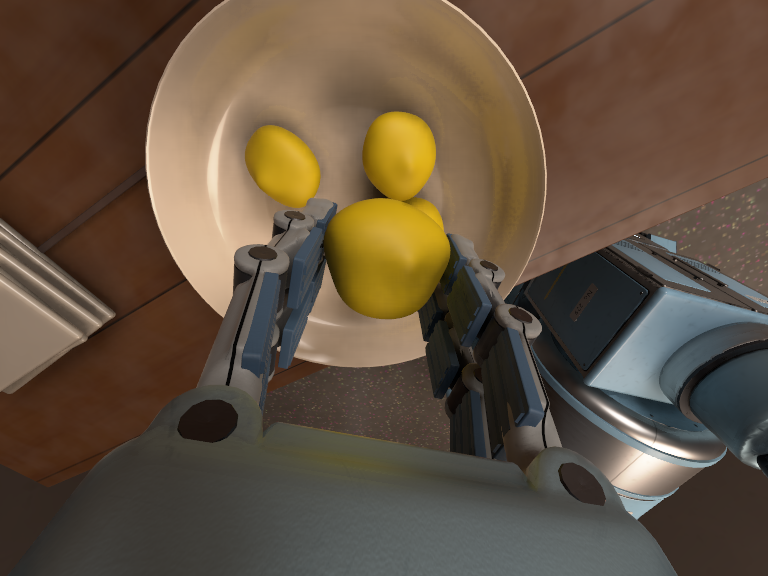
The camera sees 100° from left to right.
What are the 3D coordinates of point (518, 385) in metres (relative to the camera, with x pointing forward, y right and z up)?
(0.078, 0.032, -0.023)

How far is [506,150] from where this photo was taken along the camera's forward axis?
21.5 centimetres

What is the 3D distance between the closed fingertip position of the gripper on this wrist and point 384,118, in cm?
10.9

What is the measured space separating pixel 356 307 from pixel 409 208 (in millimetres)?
45

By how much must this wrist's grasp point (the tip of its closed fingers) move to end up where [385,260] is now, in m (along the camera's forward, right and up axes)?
(-0.029, 0.002, 0.006)

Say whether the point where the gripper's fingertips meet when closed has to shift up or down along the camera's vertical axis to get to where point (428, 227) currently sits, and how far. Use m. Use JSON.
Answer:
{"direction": "up", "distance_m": 0.020}

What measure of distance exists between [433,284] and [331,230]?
4.8 centimetres

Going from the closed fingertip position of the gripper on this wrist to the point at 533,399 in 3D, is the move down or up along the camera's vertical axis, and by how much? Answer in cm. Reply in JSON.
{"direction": "down", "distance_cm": 2.9}

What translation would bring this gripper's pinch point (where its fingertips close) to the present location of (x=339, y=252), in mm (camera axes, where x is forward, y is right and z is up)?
(-27, -15, 10)

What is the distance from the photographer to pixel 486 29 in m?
0.208

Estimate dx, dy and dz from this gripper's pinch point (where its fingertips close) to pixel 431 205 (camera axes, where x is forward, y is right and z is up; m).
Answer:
(0.087, 0.036, 0.056)

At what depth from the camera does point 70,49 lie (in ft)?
0.705

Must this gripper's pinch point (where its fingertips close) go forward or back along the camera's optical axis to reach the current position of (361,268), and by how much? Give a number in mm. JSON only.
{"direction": "back", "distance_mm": 27}

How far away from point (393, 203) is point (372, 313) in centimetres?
4.5

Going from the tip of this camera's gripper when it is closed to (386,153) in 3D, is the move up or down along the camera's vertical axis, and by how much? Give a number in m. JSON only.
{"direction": "up", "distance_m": 0.080}

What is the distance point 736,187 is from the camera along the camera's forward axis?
0.258m

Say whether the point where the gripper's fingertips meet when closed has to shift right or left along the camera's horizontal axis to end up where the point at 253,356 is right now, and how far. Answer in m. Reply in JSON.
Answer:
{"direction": "left", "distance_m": 0.023}

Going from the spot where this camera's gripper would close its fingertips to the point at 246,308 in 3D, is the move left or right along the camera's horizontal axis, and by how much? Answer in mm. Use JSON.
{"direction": "left", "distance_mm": 29}

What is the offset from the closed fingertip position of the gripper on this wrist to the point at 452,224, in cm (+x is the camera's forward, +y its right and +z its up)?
(11.6, 5.8, 4.8)

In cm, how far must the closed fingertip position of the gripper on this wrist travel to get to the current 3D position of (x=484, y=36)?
13.7
